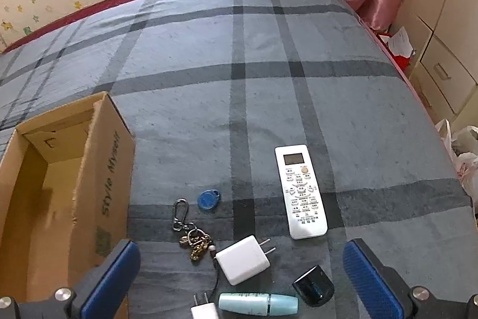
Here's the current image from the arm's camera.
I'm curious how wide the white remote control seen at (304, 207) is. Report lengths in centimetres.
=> 4.6 centimetres
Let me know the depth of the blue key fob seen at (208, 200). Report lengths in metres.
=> 0.327 metres
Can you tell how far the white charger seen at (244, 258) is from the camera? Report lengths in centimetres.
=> 26.7 centimetres
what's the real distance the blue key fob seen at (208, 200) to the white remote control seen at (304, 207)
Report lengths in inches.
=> 5.0 inches
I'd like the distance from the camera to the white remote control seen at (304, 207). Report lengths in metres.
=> 0.301 metres
